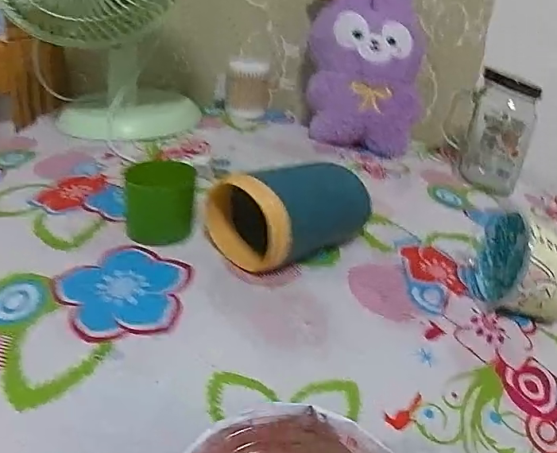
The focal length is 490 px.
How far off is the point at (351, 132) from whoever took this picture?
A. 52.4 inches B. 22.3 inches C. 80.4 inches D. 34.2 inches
B. 22.3 inches
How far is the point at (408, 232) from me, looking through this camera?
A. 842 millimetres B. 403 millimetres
B. 403 millimetres
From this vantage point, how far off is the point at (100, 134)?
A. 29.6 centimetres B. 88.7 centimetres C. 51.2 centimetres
C. 51.2 centimetres
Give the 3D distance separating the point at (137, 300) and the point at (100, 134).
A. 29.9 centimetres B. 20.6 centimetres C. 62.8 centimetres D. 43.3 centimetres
A. 29.9 centimetres
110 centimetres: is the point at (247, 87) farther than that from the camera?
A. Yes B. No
B. No
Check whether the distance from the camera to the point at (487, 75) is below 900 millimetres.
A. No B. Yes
B. Yes
